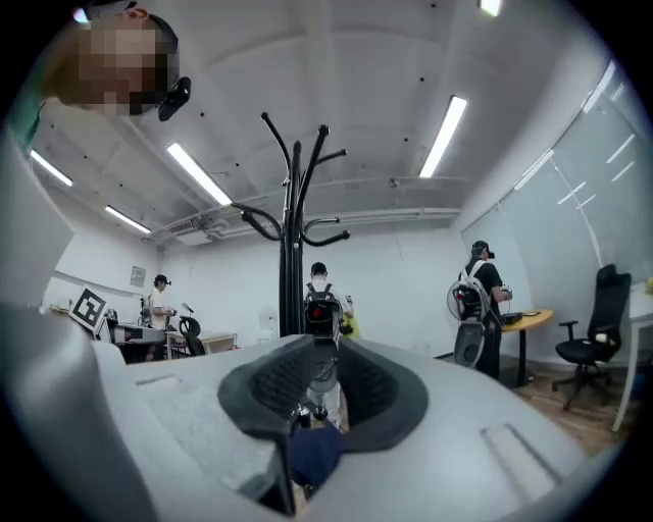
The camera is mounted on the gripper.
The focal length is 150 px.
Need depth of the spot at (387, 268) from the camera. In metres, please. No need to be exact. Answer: 2.9
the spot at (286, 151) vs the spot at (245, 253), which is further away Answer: spot at (245, 253)
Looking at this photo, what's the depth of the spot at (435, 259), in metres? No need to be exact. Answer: 2.8
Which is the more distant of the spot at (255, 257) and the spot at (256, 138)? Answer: spot at (255, 257)
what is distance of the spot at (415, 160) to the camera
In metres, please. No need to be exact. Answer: 2.6
